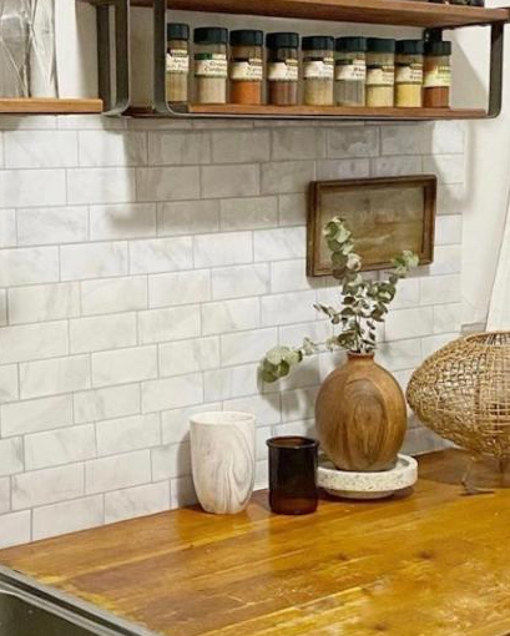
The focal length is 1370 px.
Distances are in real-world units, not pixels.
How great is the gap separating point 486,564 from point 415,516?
266 mm

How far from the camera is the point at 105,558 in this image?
2.06 meters

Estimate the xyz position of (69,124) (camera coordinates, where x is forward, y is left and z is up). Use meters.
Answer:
(2.12, 0.29, 0.30)

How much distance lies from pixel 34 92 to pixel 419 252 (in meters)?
1.07

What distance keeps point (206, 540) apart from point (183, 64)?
75cm

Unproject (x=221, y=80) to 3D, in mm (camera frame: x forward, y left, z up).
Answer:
(2191, 54, 382)

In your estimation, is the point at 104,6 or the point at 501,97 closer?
the point at 104,6

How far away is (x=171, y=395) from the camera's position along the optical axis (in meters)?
2.33

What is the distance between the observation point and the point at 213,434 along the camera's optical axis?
2.27m

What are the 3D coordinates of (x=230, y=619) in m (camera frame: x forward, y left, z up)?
(1.80, 0.03, -0.39)

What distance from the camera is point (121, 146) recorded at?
2.21 m

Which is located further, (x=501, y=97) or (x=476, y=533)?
(x=501, y=97)

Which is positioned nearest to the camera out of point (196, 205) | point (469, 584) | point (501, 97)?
point (469, 584)

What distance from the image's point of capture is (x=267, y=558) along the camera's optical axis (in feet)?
6.78

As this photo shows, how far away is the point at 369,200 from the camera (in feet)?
8.61

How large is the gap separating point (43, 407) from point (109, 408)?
0.13 metres

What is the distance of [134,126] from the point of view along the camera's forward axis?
2221 mm

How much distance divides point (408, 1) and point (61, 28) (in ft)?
2.15

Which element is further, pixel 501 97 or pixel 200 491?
pixel 501 97

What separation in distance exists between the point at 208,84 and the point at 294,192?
15.0 inches

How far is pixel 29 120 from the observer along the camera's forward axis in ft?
6.77

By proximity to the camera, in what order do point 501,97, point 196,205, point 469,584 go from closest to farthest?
point 469,584
point 196,205
point 501,97

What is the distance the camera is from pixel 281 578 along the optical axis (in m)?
1.97
